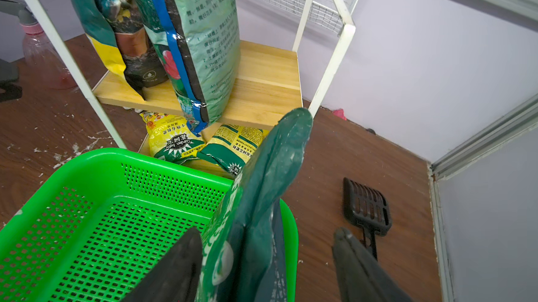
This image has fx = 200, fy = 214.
To face the bag at (105, 3) head-on, the arm should shift in its camera frame up.
For the fingers to line up with the bag at (105, 3), the hand should shift 0.15 meters left.
The side offset from the fingertips to the green basket at (95, 229) works out to 0.29 meters left.
